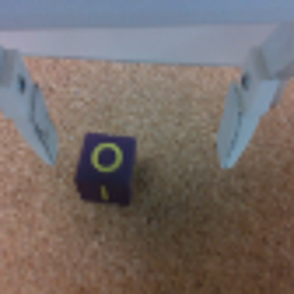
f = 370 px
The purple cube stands 0.034 m high.
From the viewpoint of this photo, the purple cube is 0.232 m away.
